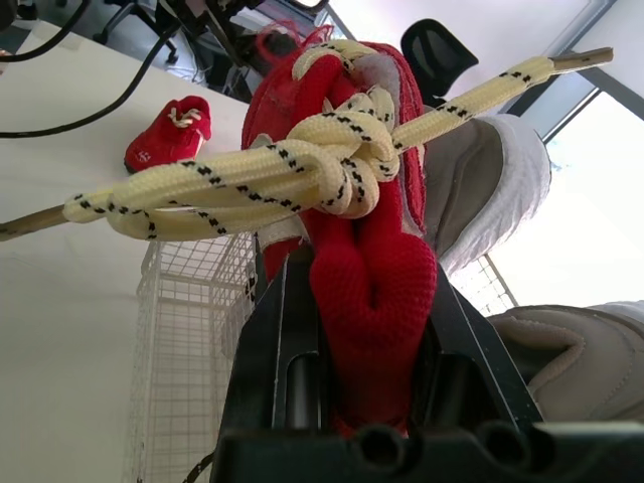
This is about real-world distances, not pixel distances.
Now find how far the spot at pixel column 330, row 217 is from the spot at pixel column 384, row 214.
0.9 cm

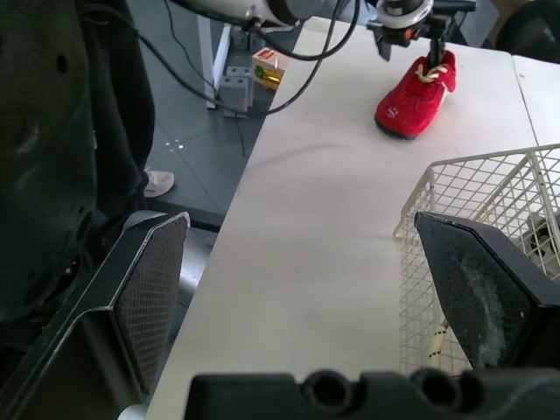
Now find how far the spot at pixel column 204, row 334 is from the spot at pixel column 355, row 239.
17.9 cm

